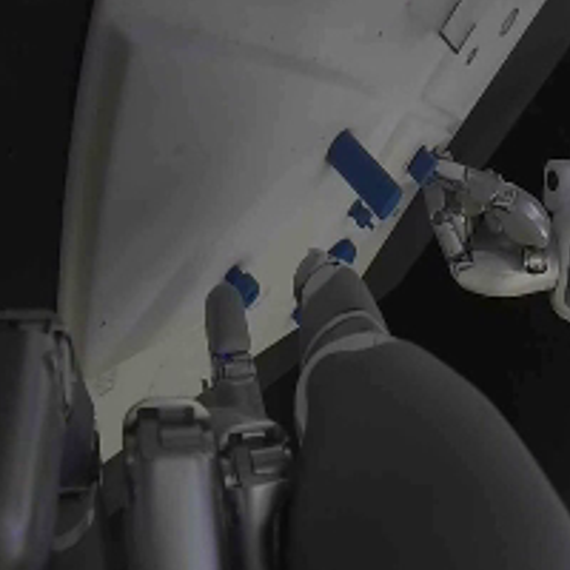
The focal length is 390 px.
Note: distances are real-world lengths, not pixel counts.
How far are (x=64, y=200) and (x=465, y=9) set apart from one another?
0.618 ft

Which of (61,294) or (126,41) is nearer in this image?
(126,41)

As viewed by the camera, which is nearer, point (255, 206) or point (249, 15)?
point (249, 15)

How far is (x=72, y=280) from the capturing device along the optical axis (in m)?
0.118

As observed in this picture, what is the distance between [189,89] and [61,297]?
0.074 meters

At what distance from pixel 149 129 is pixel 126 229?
0.088 ft

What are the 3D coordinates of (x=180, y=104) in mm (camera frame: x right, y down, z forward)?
(-28, -40, 100)

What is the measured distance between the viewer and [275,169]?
15.6 cm

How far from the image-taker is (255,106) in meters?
0.124

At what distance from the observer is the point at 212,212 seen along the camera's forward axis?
0.142 metres

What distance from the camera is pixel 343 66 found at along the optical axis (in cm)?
16.6

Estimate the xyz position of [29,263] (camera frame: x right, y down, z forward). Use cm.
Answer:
(-8.1, -0.8, 10.9)

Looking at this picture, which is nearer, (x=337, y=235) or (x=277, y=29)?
(x=277, y=29)

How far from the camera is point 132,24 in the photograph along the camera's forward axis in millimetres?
89

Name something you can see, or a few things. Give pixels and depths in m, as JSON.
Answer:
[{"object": "peg", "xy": [235, 289], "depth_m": 0.158}]

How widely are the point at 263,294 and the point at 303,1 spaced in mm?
161

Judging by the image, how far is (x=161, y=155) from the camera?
0.106 meters

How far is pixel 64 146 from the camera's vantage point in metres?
0.099
